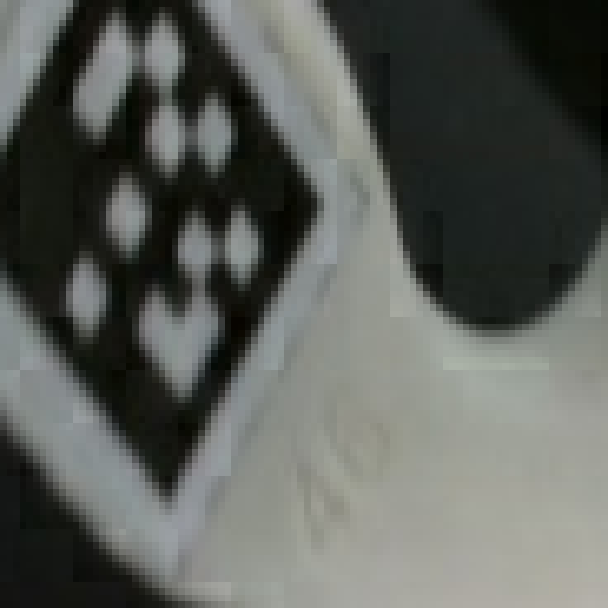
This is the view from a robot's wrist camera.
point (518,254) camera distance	14 centimetres.
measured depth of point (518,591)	10 centimetres.
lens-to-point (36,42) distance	9 centimetres.
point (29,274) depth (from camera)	9 centimetres.
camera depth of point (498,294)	14 centimetres.
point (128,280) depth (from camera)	9 centimetres.
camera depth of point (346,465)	9 centimetres.
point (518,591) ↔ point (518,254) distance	5 centimetres.
